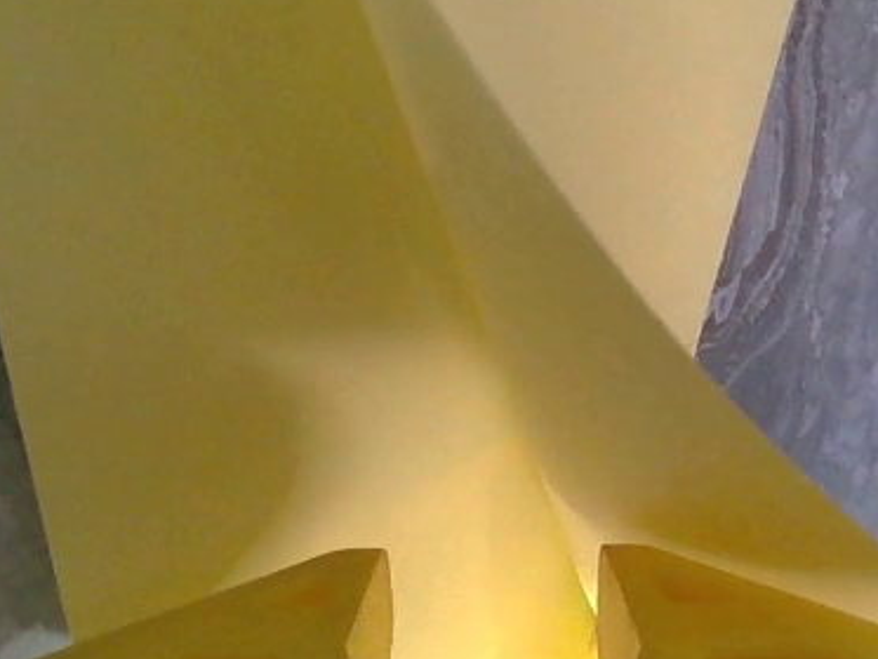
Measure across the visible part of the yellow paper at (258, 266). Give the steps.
Actual span ≈ 5.2 cm
Edge pixels: (29, 444), (493, 85)
Apparent span = sqrt((493 - 29)^2 + (444 - 85)^2) = 587 px
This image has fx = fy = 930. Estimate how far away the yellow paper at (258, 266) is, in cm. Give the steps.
Depth = focal length * actual span / apparent span = 930 * 5.2 / 587 = 8.2 cm
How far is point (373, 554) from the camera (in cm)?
8.6
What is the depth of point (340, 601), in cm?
7.7
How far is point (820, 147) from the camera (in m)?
0.149
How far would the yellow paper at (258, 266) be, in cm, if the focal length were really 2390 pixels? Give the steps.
Depth = focal length * actual span / apparent span = 2390 * 5.2 / 587 = 21.2 cm
